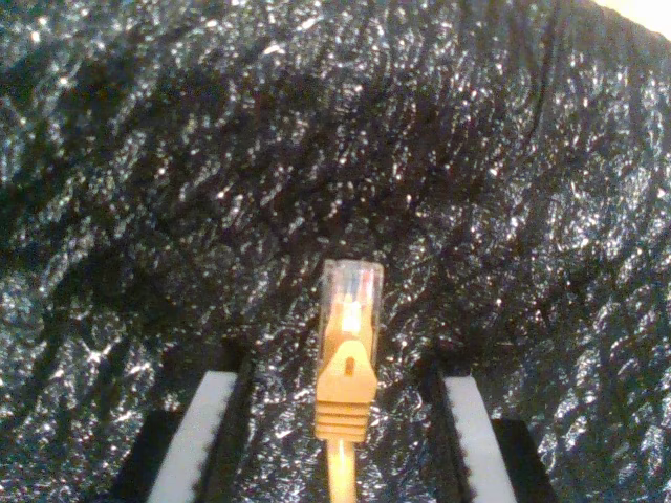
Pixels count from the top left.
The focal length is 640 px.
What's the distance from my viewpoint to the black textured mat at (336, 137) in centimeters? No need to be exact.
11 centimetres
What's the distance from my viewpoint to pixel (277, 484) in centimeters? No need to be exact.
15 centimetres
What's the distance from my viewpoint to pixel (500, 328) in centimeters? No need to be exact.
14 centimetres
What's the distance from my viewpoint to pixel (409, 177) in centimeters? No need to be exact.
12 centimetres
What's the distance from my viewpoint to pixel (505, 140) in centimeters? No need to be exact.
12 centimetres
